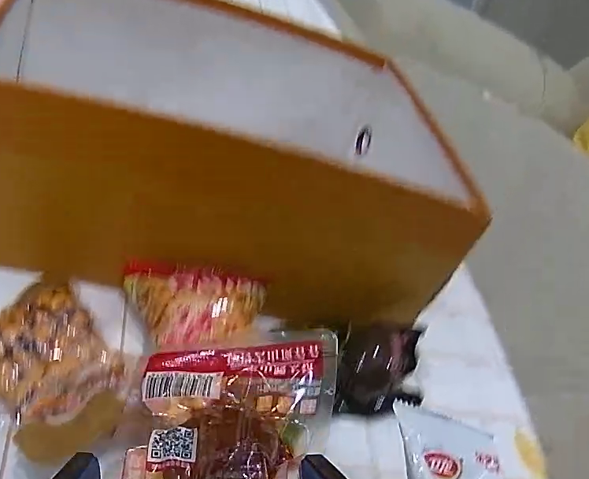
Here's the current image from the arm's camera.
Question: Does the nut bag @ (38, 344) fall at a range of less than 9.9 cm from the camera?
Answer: no

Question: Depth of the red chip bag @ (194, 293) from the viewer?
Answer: 27.9 cm

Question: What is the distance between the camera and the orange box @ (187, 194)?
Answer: 28.0 cm

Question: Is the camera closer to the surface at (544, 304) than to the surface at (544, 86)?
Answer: yes

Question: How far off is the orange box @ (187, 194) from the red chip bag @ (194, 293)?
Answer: 4.8 cm

